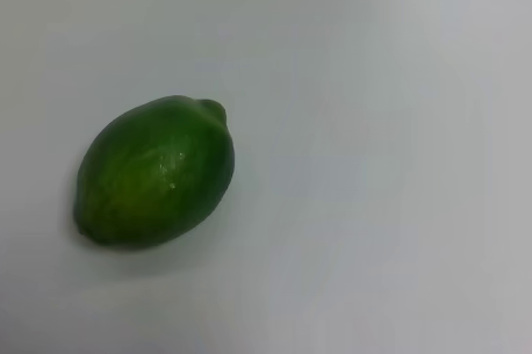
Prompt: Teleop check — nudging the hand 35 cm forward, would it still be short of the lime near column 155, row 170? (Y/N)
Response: N.

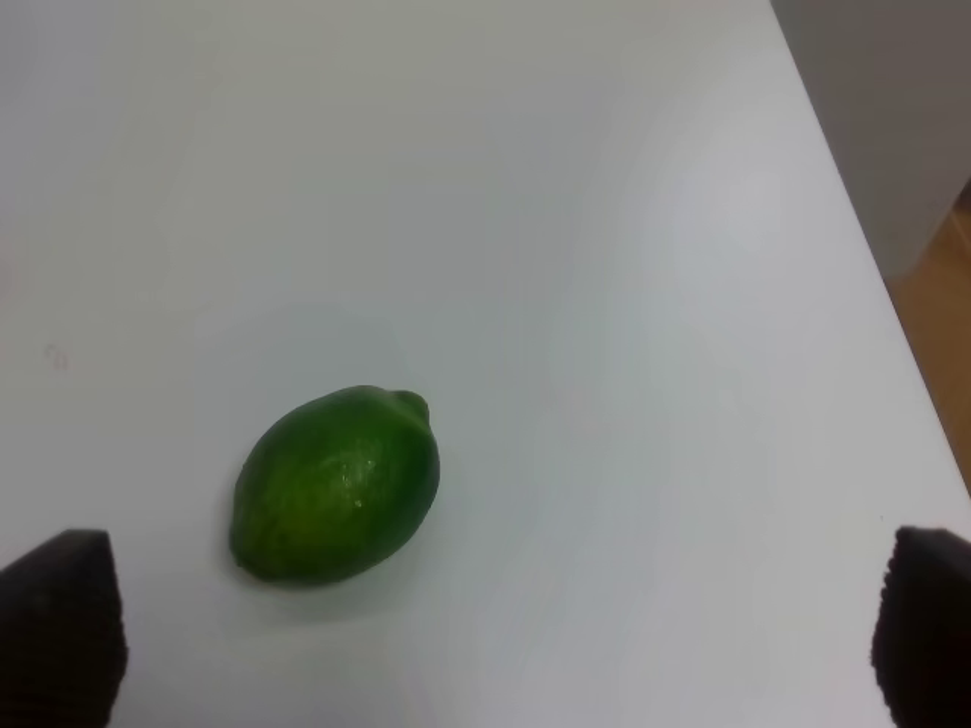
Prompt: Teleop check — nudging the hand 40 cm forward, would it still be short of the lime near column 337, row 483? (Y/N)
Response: N.

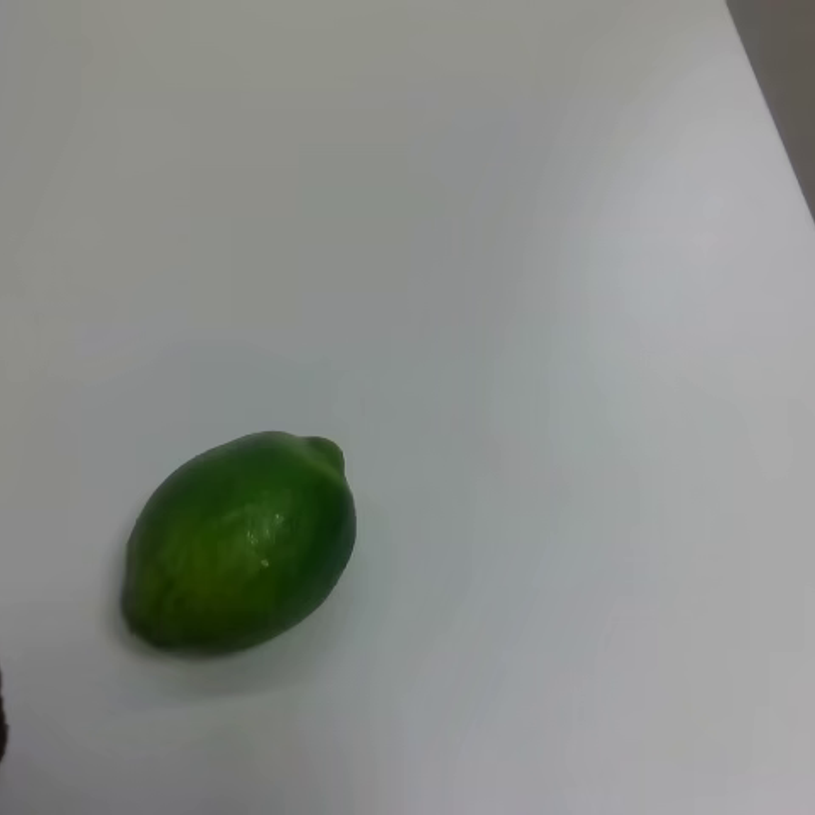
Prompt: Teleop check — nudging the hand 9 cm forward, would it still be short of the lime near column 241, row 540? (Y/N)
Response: Y.

